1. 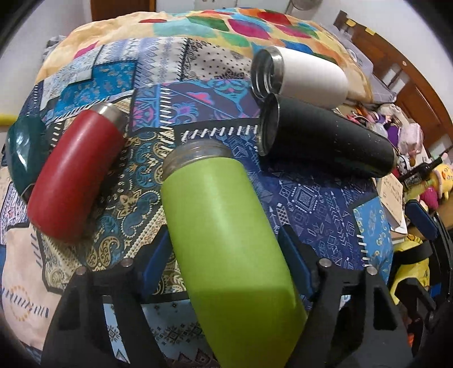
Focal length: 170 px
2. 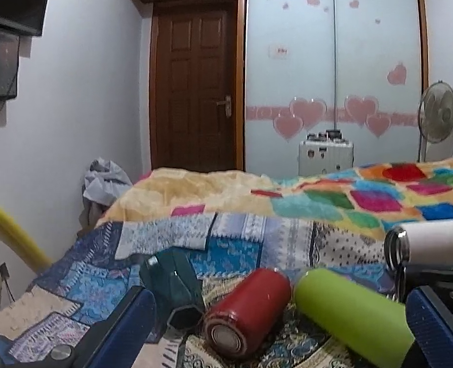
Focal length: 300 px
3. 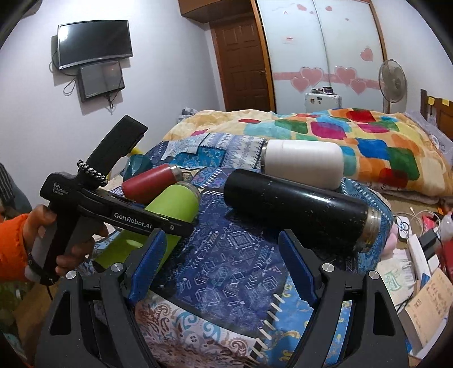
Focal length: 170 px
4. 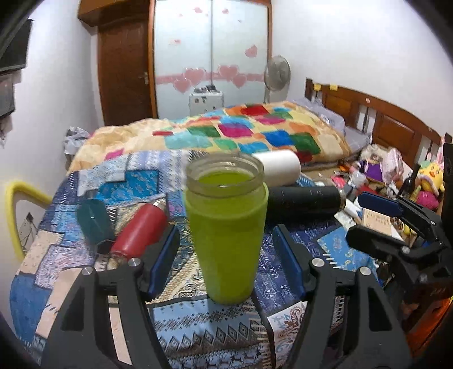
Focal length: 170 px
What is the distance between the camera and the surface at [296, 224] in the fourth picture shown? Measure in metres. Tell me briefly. It's roughly 0.305 metres from the lens.
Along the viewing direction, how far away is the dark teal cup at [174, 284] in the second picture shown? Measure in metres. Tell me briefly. Estimated at 0.328 metres.
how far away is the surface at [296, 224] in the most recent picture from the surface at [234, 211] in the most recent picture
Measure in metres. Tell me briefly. Estimated: 0.246 metres.
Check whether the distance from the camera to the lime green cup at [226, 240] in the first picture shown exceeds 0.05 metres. Yes
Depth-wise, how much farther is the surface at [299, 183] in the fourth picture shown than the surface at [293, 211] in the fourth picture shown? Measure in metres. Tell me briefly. 0.134 metres behind.
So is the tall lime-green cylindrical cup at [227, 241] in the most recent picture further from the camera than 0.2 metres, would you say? No
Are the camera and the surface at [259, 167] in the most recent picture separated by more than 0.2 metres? No
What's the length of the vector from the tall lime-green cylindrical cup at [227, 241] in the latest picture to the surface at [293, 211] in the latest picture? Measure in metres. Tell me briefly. Around 0.203 metres, point to point.
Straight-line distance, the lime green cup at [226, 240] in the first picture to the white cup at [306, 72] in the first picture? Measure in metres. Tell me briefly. Estimated: 0.200 metres.
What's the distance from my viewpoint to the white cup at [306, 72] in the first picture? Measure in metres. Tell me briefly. Approximately 0.160 metres.
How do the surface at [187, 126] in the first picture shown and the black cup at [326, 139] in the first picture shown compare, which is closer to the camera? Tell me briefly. The black cup at [326, 139] in the first picture shown is in front.
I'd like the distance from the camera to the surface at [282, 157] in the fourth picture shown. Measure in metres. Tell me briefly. About 0.364 metres.
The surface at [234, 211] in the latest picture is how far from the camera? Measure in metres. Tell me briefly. Around 0.103 metres.
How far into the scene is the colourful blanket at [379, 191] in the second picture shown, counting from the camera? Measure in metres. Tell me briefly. Around 0.928 metres.
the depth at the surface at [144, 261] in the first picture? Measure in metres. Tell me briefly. It's about 0.075 metres away.
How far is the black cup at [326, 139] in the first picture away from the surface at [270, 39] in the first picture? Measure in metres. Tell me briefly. Approximately 0.604 metres.
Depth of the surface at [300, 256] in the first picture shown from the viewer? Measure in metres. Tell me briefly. Maybe 0.077 metres.
